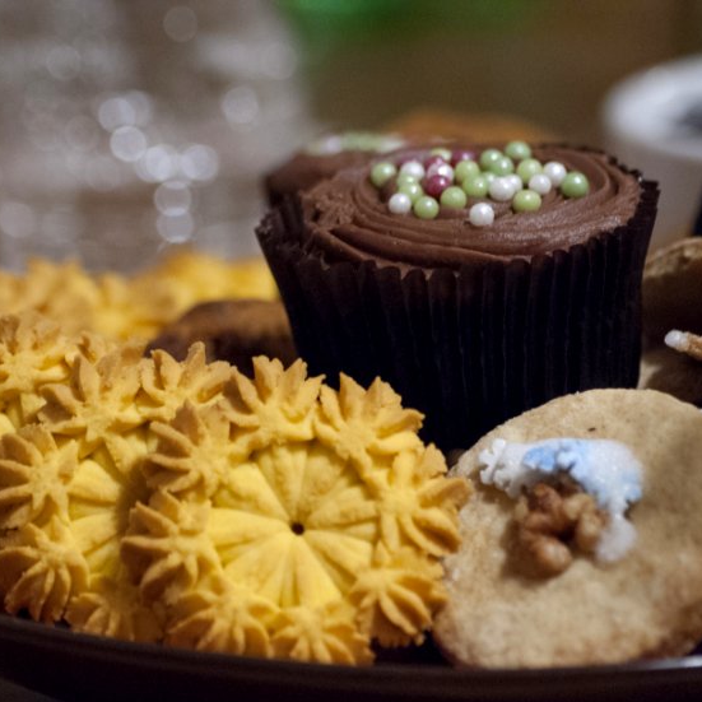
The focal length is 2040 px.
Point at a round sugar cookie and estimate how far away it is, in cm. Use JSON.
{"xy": [591, 586], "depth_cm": 30.9}
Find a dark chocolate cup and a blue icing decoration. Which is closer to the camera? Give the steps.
Dark chocolate cup: pixel (468, 322), depth: about 35.6 cm
Blue icing decoration: pixel (589, 469), depth: about 31.7 cm
Comparison: 31.7 < 35.6
Closer to the camera: blue icing decoration
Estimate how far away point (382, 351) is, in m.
0.365
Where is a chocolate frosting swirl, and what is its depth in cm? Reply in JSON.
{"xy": [451, 232], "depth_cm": 35.5}
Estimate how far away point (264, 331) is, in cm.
40.2
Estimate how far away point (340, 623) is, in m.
0.308
